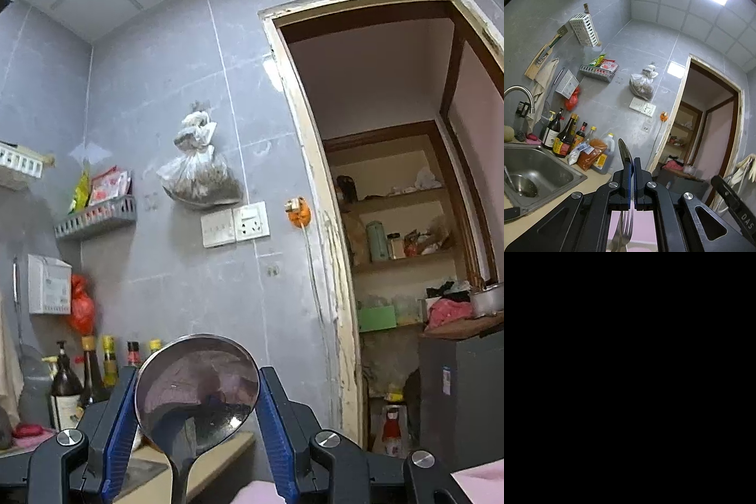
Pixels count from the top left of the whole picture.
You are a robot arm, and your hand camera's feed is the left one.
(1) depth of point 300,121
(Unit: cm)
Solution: 82.7cm
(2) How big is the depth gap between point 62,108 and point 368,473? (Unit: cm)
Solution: 94.3cm
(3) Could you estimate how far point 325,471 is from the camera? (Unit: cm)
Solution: 6.8cm
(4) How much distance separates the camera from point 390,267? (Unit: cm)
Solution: 193.5cm
